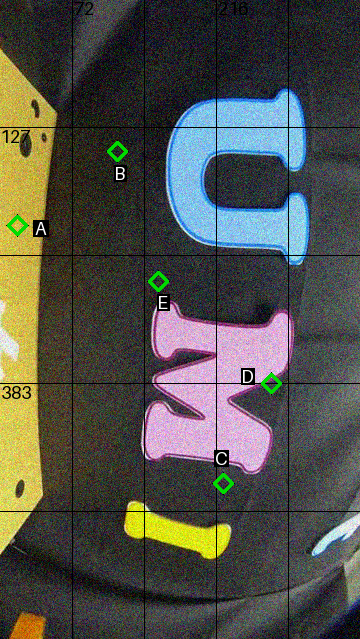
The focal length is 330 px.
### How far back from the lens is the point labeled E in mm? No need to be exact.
~618 millimetres

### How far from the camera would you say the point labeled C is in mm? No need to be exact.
~649 millimetres

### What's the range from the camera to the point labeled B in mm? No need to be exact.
~591 millimetres

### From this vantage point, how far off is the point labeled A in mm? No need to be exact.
~540 millimetres

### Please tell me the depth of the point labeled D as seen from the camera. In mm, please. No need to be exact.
~604 millimetres

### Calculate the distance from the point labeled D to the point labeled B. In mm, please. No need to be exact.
~592 millimetres

